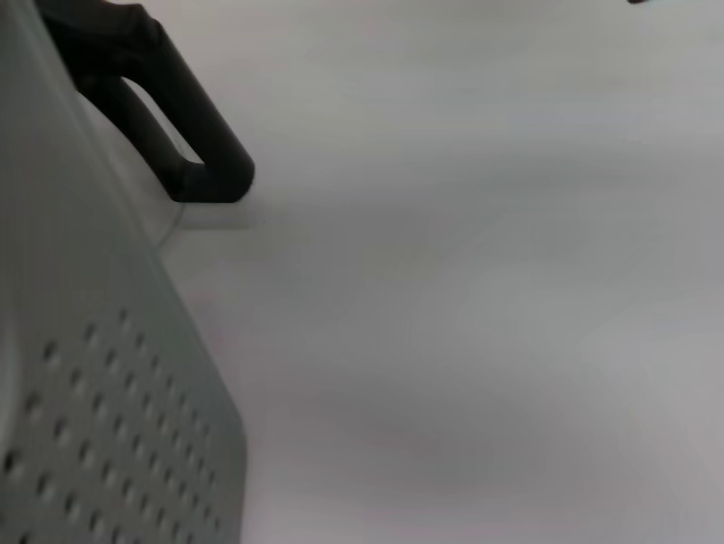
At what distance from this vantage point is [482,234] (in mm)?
303

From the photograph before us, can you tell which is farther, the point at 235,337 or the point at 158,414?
the point at 235,337

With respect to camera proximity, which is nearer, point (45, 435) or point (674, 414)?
point (45, 435)

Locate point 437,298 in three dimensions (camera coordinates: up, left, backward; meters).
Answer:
(-0.011, -0.031, -0.285)

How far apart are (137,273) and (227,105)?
238mm

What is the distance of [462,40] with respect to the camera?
0.39 m

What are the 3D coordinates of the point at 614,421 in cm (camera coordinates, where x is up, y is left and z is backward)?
(-5.2, -8.9, -24.5)

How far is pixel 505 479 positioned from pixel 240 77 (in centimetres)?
26.7

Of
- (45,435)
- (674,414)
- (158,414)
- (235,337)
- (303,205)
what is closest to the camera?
(45,435)

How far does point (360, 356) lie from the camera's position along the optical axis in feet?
0.90

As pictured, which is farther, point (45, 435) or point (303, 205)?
point (303, 205)

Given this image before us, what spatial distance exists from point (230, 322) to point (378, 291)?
64 millimetres

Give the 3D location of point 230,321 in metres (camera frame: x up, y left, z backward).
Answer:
(-0.021, 0.056, -0.291)

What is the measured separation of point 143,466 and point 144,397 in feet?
0.05

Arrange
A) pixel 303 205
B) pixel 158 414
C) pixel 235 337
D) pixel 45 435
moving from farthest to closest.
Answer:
pixel 303 205 > pixel 235 337 > pixel 158 414 > pixel 45 435

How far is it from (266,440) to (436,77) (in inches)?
8.51

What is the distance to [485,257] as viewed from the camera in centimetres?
29.5

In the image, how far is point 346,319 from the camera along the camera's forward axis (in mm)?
285

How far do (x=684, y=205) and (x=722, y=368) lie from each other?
0.259 ft

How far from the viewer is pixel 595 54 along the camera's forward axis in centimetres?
36.7

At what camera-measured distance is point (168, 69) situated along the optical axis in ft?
0.84

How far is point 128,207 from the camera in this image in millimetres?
162

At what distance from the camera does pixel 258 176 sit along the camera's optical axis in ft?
1.13
